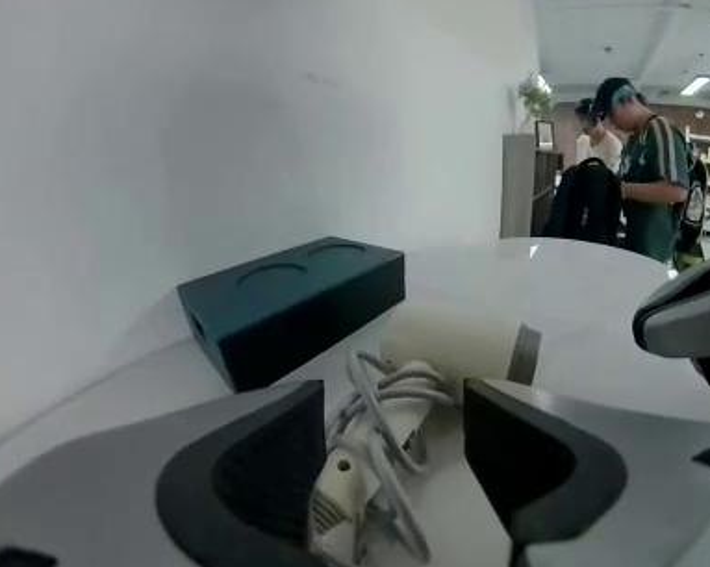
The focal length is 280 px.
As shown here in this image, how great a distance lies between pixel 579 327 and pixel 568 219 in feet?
3.581

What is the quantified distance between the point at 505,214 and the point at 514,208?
0.166 feet

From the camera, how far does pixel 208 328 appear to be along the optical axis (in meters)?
0.228

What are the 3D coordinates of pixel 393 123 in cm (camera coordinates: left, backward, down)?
(-7.0, -48.6, -31.2)

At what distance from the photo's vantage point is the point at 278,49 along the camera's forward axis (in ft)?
0.973

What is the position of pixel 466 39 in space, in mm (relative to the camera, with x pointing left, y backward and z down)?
(-314, -605, -728)

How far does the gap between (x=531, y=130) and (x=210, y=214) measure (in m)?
1.407

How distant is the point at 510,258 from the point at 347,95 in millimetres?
416

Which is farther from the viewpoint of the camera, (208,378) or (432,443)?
(208,378)

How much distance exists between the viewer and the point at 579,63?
8.790 feet

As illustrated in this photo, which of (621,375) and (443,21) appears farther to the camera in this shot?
(443,21)

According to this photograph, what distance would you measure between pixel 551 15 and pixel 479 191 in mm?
4157

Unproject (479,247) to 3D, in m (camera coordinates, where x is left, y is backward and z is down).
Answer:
(-0.263, -0.552, -0.074)

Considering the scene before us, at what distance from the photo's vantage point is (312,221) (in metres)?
0.418

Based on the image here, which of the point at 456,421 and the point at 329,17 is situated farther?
the point at 329,17

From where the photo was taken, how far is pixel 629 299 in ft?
0.952

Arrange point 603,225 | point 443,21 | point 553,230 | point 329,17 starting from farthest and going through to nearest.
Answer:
point 553,230 > point 603,225 > point 443,21 > point 329,17

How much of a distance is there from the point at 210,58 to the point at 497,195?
1095 millimetres

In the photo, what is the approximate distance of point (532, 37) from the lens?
1.144 m

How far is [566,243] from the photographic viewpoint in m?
0.521

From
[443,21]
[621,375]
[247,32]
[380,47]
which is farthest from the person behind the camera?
[443,21]

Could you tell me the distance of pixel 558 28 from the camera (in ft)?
7.595

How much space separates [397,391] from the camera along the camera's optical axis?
16.3 cm
